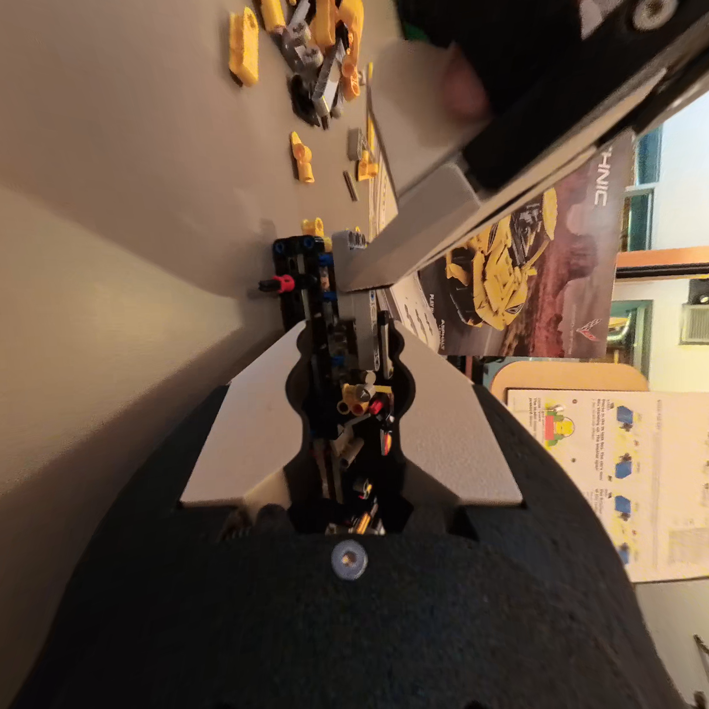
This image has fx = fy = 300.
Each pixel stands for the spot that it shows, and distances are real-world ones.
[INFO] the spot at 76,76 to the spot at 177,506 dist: 0.104 m.
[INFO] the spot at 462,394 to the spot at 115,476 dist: 0.101 m.
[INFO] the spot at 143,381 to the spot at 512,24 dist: 0.131 m.
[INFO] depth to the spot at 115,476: 0.082 m.
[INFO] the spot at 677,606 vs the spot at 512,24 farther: The spot at 677,606.
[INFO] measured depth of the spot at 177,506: 0.062 m.
